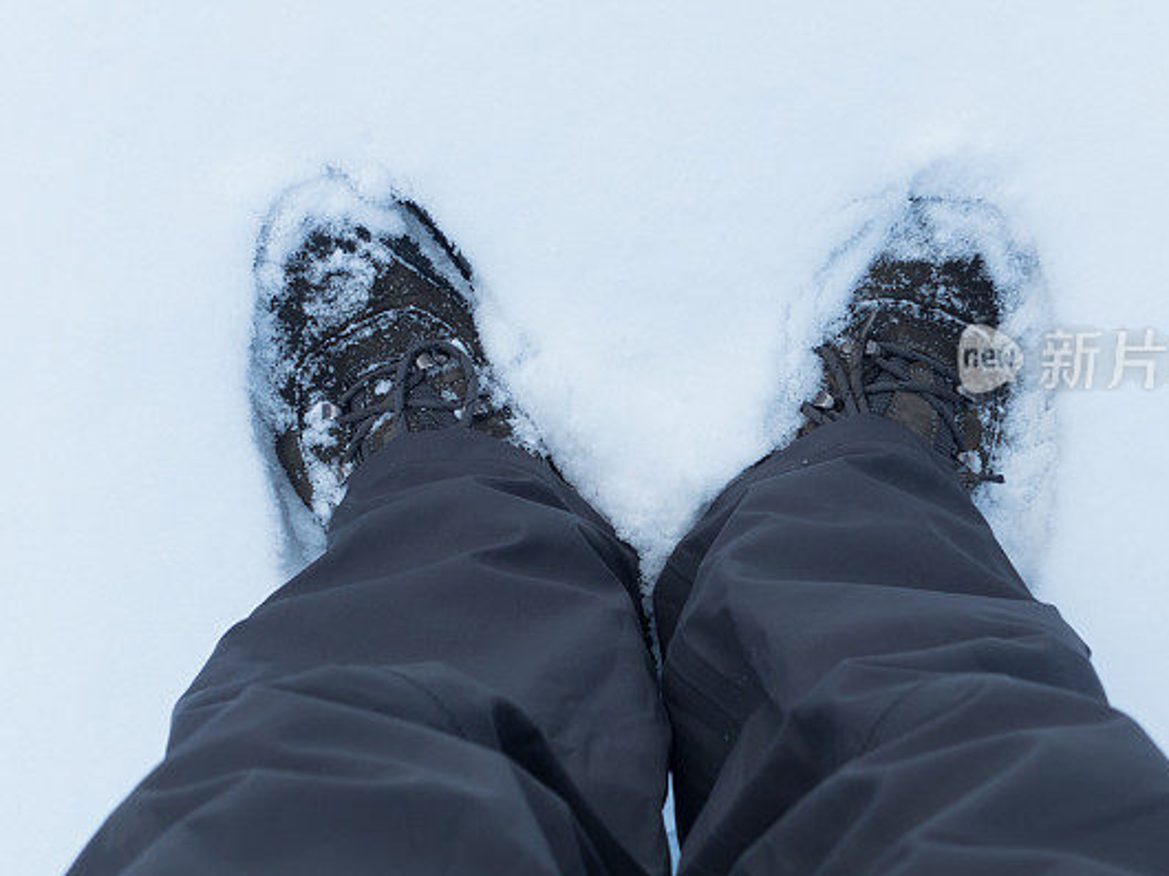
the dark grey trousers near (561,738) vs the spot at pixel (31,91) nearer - the dark grey trousers near (561,738)
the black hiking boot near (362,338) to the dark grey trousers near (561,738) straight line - 31.3 centimetres
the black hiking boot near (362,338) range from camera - 70.3 centimetres
